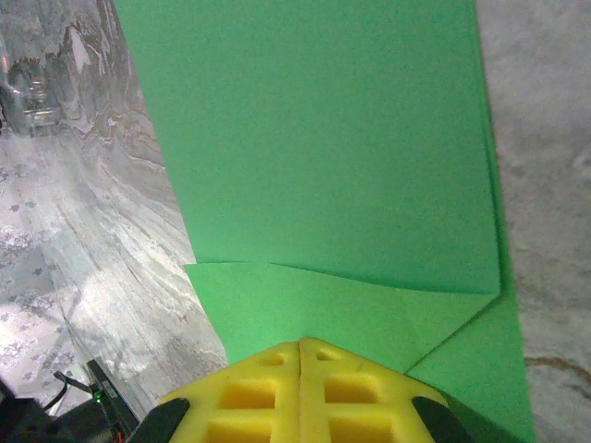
closer one? the spot at pixel <83, 96> / the spot at pixel <352, 317>
Return JSON. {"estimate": "spot at pixel <352, 317>"}
In this picture, how far from the camera is the spot at pixel <293, 68>? Answer in millimetres. Return JSON. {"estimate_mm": 68}
Measure how far the spot at pixel <83, 96> and the spot at pixel <352, 317> are from each other. Answer in millimetres. Return JSON. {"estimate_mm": 171}
What's the z-distance of the spot at pixel <285, 259> from the camera? Answer in millimetres. Return JSON. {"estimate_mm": 89}
Work out how far the spot at pixel <293, 68> is from the spot at pixel <285, 259>. Answer in millimetres. Return JSON. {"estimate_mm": 44}
